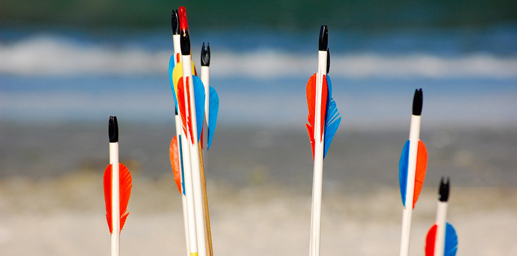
(1) With the gripper opened to 0.5 inches, will the red and blue fletching @ 417,172 fit between the fingers? Answer yes or no.
Solution: no
(2) In person, which is bigger, the blue fletching @ 330,119 or the red and blue fletching @ 417,172?
Solution: Looks like the blue fletching.
(3) So how long's the arrow fletching @ 313,107?
Solution: About 4 inches.
